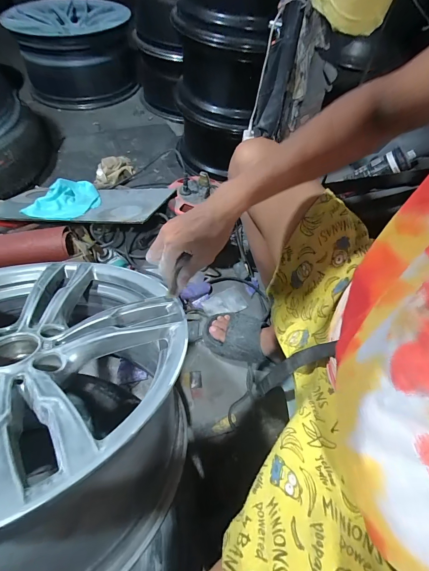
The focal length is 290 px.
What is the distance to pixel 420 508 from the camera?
18.3 centimetres

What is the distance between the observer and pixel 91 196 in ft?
2.90

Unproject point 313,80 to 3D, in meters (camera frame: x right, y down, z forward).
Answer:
(0.174, -0.364, 0.508)

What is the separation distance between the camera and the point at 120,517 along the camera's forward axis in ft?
1.20

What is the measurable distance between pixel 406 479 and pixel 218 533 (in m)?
0.61

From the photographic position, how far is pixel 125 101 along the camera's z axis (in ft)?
4.47

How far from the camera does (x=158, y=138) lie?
1164 millimetres

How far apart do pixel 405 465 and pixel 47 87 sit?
1.73 meters

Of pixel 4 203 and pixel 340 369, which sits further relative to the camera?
pixel 4 203

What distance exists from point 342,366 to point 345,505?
0.415 feet

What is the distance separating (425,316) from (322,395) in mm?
237

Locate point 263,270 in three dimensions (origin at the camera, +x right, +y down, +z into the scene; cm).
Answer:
(9.8, -3.0, 58.8)

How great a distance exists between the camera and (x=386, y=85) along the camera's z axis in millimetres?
324

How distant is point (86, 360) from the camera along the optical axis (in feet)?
1.35

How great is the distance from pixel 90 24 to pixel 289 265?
1633mm

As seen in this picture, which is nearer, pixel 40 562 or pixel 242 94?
pixel 40 562

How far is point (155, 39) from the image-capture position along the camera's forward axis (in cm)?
109.7

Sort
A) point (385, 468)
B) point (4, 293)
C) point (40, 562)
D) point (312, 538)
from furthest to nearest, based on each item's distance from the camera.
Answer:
point (4, 293) > point (40, 562) > point (312, 538) > point (385, 468)

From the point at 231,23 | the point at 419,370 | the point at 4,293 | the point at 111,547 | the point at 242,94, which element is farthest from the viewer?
the point at 242,94

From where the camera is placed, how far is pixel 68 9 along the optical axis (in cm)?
134.1

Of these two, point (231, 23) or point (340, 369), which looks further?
point (231, 23)

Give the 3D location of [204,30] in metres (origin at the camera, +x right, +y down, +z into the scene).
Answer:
(-0.025, -0.648, 0.716)

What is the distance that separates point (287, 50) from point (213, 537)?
3.155 ft
